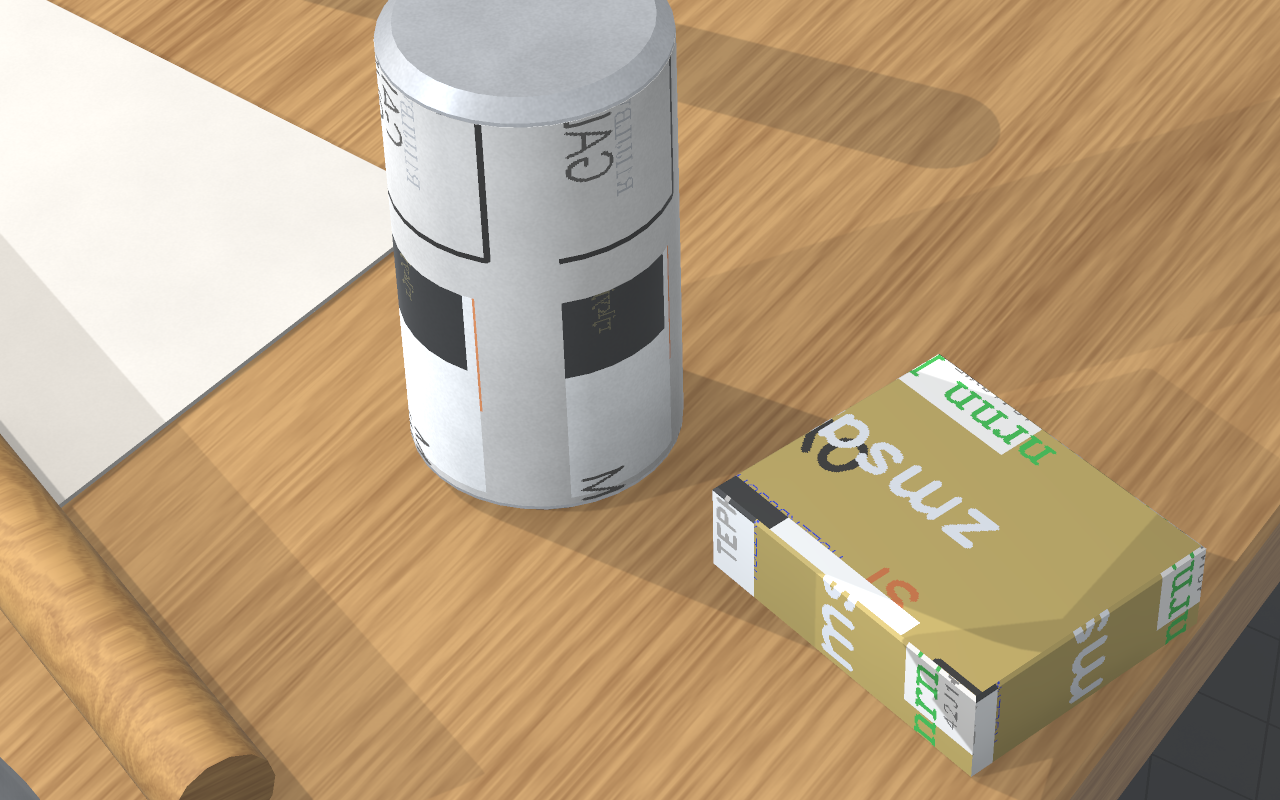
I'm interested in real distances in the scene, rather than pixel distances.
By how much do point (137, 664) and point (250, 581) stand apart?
60mm

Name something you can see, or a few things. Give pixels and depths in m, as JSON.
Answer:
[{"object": "box", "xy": [957, 561], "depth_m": 0.744}]

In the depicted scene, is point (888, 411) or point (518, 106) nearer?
point (518, 106)

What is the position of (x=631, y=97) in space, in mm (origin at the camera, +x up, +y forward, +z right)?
(65, 720, -2)

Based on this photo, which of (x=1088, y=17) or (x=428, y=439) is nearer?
(x=428, y=439)

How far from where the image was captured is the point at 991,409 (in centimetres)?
78.0

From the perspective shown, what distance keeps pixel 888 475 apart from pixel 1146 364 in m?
0.097

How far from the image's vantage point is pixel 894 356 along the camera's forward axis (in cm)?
83.2

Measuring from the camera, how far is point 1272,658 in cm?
122.4

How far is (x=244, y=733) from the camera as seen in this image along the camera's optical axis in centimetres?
71.8

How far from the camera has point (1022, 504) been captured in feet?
2.482

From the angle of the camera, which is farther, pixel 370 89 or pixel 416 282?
pixel 370 89

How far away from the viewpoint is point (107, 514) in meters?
0.798

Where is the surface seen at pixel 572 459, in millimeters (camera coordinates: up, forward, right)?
(-14, 780, -16)

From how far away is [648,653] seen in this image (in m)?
0.760

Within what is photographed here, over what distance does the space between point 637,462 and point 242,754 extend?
132 millimetres

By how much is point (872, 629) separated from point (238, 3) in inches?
12.36

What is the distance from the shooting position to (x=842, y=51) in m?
0.925
